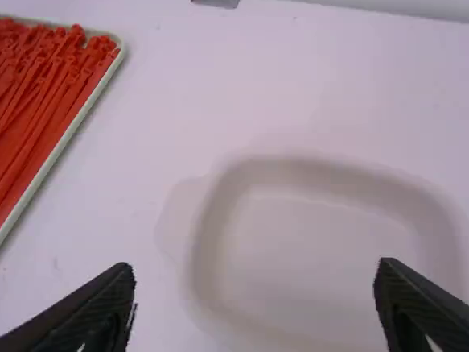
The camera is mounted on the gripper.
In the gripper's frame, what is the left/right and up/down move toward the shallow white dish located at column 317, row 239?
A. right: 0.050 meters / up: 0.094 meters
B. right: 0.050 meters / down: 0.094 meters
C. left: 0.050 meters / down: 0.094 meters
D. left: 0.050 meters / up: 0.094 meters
B. right: 0.050 meters / down: 0.094 meters

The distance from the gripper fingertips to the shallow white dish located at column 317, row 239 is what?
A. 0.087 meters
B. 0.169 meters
B. 0.169 meters

